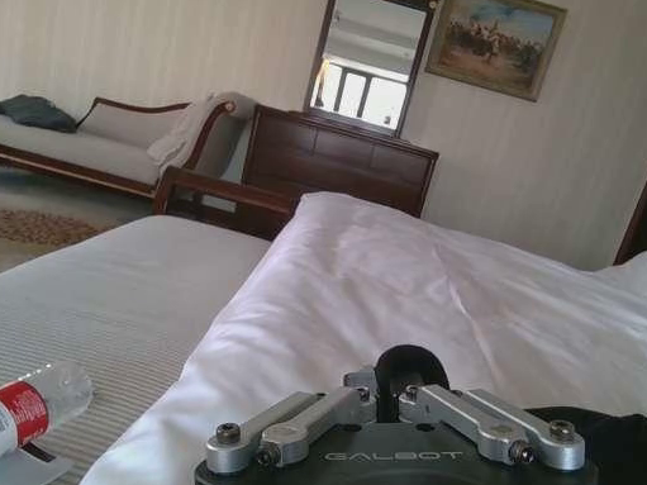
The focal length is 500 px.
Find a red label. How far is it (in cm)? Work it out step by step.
Pixel: (18, 398)
Opposite edges: (10, 384), (37, 436)
Span in the image = sqrt((37 - 10)^2 + (436 - 384)^2) = 59 px
True span ≈ 5.7 cm
Distance from the camera = focal length * true span / span in the image = 500 * 5.7 / 59 = 48.3 cm
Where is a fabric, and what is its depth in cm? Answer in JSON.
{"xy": [29, 110], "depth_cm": 301.2}
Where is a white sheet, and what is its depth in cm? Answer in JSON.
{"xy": [358, 279], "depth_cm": 80.7}
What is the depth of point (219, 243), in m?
1.415
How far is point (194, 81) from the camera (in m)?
3.418
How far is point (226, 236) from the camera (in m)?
1.512
